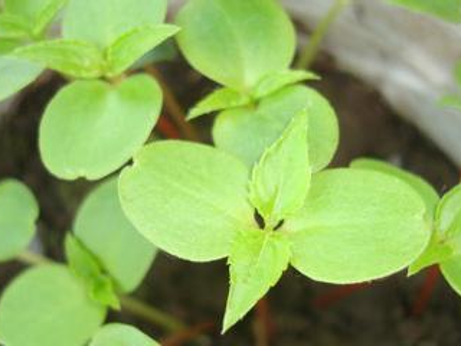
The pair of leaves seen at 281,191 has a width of 3.7 cm.
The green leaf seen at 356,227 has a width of 1.3 cm.
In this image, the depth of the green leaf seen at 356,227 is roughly 16.2 cm.
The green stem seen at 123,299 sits 20.8 cm from the camera.
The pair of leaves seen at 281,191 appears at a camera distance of 16.1 cm.
